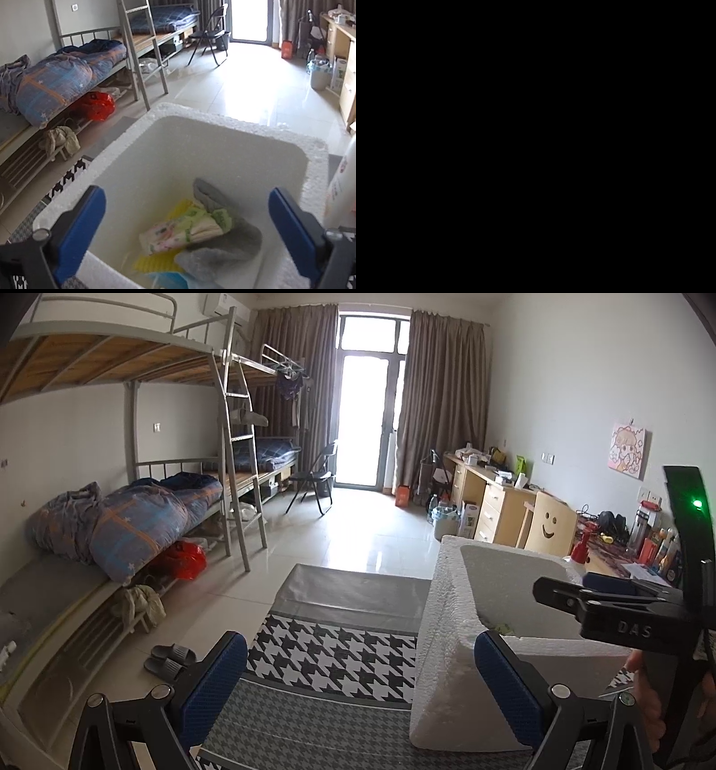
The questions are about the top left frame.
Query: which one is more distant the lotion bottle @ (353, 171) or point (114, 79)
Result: point (114, 79)
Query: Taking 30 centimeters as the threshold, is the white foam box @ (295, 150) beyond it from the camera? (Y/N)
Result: N
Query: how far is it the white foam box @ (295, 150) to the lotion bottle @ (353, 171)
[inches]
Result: 3.8
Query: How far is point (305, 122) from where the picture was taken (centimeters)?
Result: 166.5
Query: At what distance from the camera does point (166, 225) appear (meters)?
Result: 0.218
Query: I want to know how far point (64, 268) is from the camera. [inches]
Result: 2.6
